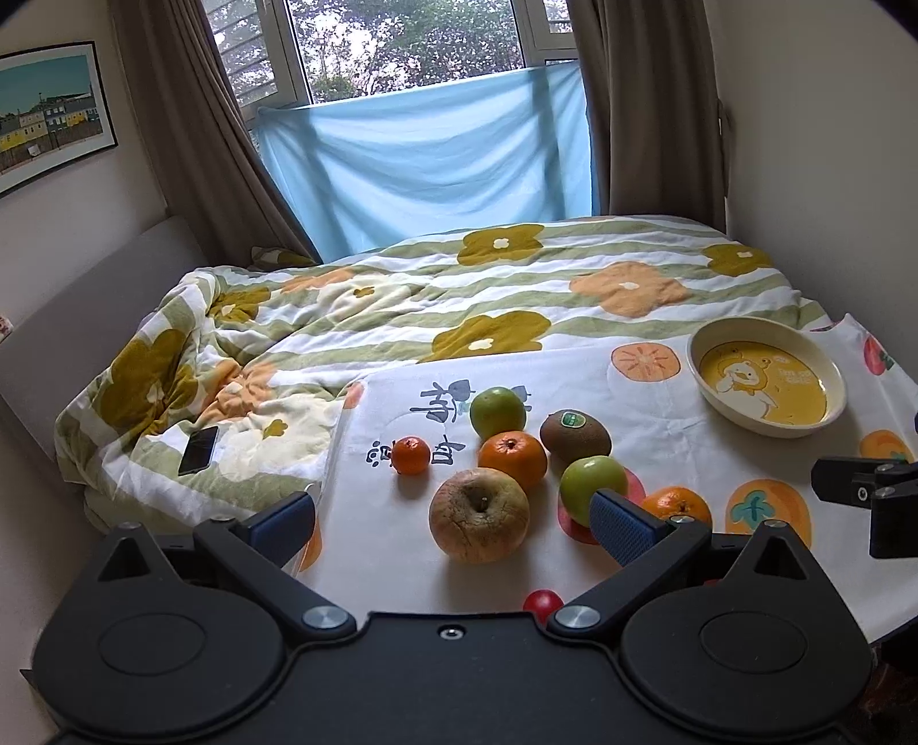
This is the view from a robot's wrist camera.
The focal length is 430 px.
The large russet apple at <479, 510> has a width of 0.07m.
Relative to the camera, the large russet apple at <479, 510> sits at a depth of 0.29m.
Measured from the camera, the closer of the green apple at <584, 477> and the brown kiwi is the green apple.
